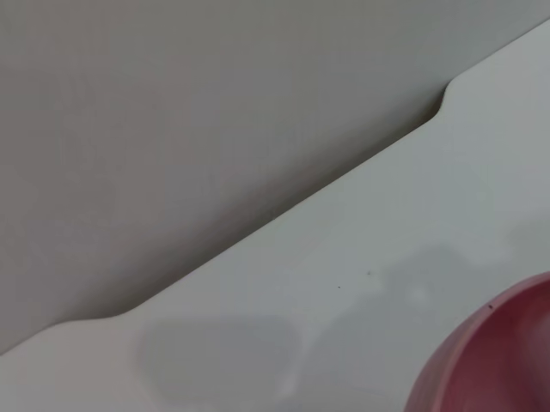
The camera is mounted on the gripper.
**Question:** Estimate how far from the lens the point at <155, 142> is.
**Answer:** About 30.2 centimeters.

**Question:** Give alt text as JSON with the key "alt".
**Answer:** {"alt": "A pale surface with a notched edge against a grey wall, with part of a rounded pink object in the corner"}

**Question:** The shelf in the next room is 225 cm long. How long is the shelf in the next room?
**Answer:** 225 cm

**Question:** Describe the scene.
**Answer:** A smooth white surface meets a plain grey one along a diagonal edge, with a long shallow notch cut into it. Part of a rounded, shiny pink object shows in the bottom right corner. Soft shadows fall across the white surface.

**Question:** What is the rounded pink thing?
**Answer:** Possibly a bowl or cup

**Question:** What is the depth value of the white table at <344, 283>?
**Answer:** About 36.6 centimeters.

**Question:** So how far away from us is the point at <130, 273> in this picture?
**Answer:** About 37.0 centimeters.

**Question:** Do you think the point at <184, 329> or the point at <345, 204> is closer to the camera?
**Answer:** The point at <184, 329>.

